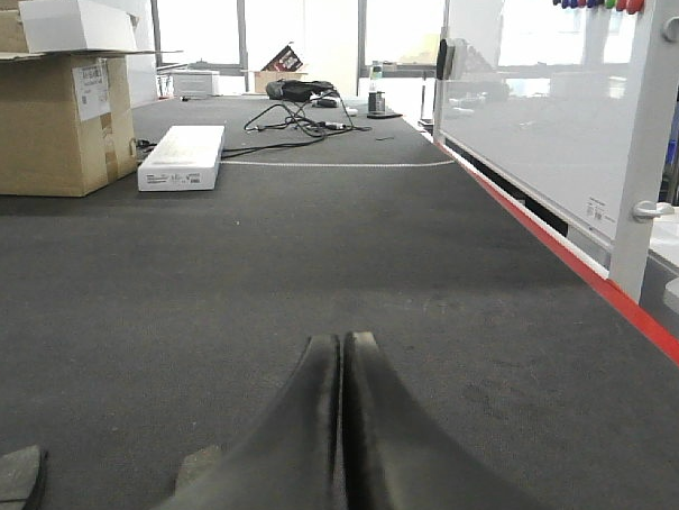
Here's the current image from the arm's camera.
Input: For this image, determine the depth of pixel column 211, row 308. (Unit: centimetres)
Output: 59.5 cm
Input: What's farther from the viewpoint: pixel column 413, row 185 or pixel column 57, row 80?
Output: pixel column 413, row 185
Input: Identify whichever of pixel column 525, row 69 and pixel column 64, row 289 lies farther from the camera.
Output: pixel column 525, row 69
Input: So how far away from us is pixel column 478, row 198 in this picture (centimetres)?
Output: 103.6 cm
